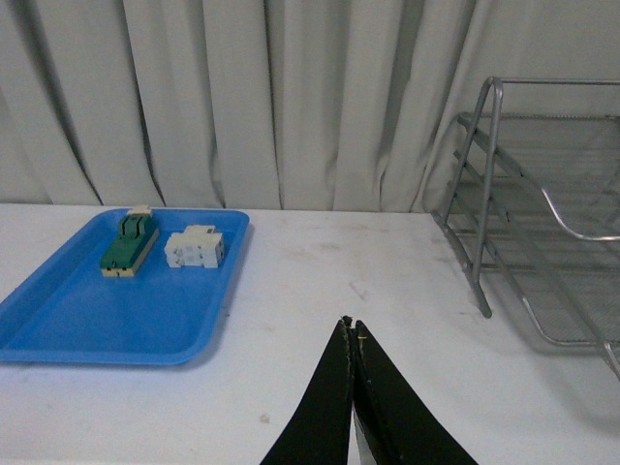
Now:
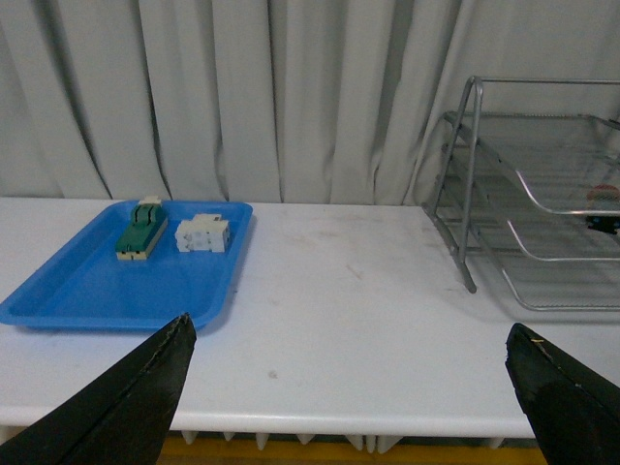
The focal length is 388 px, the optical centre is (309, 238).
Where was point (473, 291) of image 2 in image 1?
[488, 315]
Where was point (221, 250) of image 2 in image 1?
[214, 266]
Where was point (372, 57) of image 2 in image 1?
[379, 54]
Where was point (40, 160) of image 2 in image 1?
[24, 165]
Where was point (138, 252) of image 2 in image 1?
[124, 269]
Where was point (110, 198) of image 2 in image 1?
[101, 204]
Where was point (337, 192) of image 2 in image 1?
[341, 198]
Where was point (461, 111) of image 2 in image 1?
[477, 115]
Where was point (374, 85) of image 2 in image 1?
[381, 85]
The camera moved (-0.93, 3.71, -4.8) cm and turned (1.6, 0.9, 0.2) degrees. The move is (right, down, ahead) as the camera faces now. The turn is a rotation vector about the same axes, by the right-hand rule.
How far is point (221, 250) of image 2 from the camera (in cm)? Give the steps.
Match in image 1: (214, 266)
Lens distortion: small
With the camera's turn undone = (214, 266) rotated by (-1.6, -0.9, -0.2) degrees = (207, 277)
Disparity in y = 277 - 250 = 27 px
Pixels from centre = 277 - 238 = 39 px
Depth = (focal length × move down - pixels from centre × move ahead) / disparity = (388 × 3.71 - 39 × (-4.8)) / 27 = (1439.48 - (-187.2)) / 27 = 1626.68 / 27 = 60.2 cm
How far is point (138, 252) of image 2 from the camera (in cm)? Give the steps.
Match in image 1: (124, 269)
Lens distortion: small
With the camera's turn undone = (124, 269) rotated by (-1.6, -0.9, -0.2) degrees = (116, 281)
Disparity in y = 281 - 252 = 29 px
Pixels from centre = 281 - 238 = 43 px
Depth = (focal length × move down - pixels from centre × move ahead) / disparity = (388 × 3.71 - 43 × (-4.8)) / 29 = (1439.48 - (-206.4)) / 29 = 1645.88 / 29 = 56.8 cm
